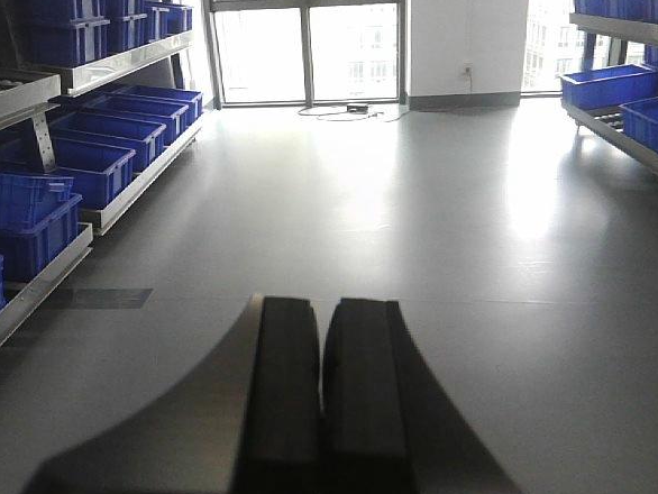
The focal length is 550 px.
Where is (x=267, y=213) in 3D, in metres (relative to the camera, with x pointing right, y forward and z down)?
(-0.289, 2.601, -0.156)

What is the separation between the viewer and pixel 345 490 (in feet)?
0.26

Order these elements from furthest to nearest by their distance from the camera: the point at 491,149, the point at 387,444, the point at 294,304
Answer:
the point at 491,149 > the point at 294,304 > the point at 387,444

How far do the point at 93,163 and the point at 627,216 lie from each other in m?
2.28

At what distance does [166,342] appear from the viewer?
171.2 cm

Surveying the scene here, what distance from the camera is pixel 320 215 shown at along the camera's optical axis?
2.56m

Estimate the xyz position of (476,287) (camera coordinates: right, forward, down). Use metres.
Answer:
(0.502, 1.931, 0.138)

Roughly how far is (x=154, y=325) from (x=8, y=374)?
0.42 meters

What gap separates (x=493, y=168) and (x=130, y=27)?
1.98 meters

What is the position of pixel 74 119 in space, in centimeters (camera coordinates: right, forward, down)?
(-126.6, 270.0, -63.5)

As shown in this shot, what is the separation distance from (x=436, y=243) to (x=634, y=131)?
127.4cm

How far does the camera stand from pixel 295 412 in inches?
3.44

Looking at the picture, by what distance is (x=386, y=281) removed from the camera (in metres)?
2.01

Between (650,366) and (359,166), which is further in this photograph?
(359,166)

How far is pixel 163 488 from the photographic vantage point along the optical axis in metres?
0.06

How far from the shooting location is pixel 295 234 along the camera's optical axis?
2394mm

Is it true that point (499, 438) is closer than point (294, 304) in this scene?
No

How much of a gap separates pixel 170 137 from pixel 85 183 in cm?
95.4

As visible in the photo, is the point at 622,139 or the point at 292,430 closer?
the point at 292,430

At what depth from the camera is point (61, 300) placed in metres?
1.95

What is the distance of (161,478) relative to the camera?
0.210 feet

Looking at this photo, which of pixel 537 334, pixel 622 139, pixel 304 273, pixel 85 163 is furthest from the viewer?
pixel 622 139

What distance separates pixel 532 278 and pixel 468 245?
0.31 m
